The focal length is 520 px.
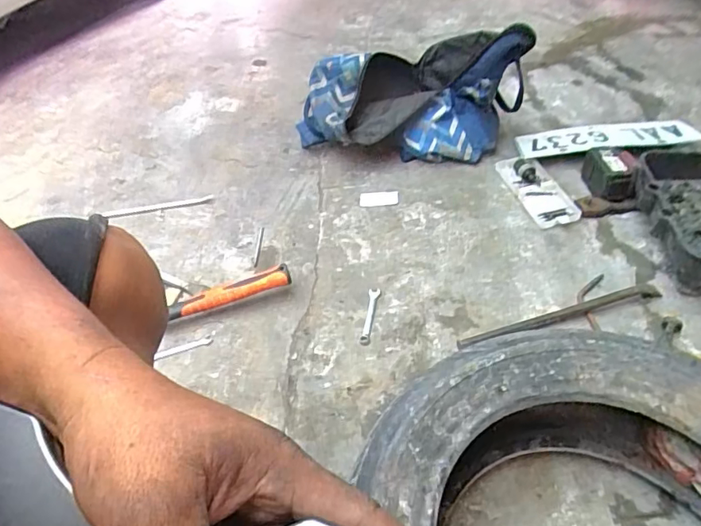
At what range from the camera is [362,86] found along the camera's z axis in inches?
52.63

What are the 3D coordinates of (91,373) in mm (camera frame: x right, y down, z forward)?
(-118, 50, 237)

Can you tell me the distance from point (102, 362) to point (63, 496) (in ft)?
0.204

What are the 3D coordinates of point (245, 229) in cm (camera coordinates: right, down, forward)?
(-22.4, -7.3, 112.3)

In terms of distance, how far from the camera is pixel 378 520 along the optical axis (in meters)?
0.227

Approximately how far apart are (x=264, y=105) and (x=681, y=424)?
1330 millimetres

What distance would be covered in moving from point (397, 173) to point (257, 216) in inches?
14.22

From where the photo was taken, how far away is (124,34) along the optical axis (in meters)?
2.052

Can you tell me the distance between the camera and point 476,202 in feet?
3.842

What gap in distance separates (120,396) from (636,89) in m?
1.718

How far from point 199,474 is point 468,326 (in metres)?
0.748

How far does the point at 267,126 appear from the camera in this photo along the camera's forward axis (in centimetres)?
144.3

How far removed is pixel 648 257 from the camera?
3.305ft

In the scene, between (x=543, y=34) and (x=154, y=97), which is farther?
(x=543, y=34)

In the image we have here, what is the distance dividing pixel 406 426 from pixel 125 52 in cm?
189.1

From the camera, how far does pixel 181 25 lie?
218.8 centimetres

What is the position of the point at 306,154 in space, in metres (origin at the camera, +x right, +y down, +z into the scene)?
(-0.113, -0.278, 1.340)

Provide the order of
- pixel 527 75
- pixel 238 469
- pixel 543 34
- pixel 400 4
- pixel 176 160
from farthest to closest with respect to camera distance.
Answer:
pixel 400 4, pixel 543 34, pixel 527 75, pixel 176 160, pixel 238 469

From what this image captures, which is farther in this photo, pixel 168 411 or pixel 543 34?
pixel 543 34

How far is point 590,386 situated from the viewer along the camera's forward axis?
0.619 m

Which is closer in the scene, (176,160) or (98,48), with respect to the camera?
(176,160)

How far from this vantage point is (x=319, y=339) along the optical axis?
90.3 centimetres

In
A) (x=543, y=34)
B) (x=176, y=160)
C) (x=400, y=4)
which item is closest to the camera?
(x=176, y=160)
